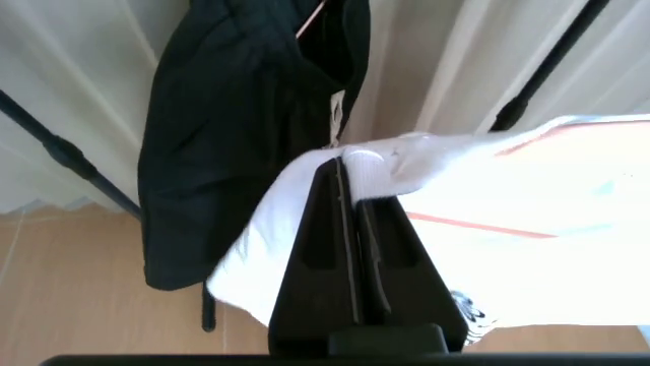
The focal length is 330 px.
Please report the distance between the lens and the spot at (208, 94). Answer in cm. Number only.
30

Please report the distance between the lens and the spot at (138, 324). Answer in cm. Number only.
112

Please report the distance between the lens and the spot at (216, 31). Answer in cm. Number only.
28

Please report the distance between the lens and the spot at (63, 301). Answer in cm. Number only.
115

Please report the distance between the lens and the spot at (241, 334). Answer in cm. Number only.
112

Please report the distance between the lens and the spot at (174, 22). Answer in cm. Number only.
59

camera to the spot at (146, 343) distance pls
Answer in cm. Number only.
109

From the spot at (138, 324), how far is the spot at (216, 31), in cm? Number only.
118

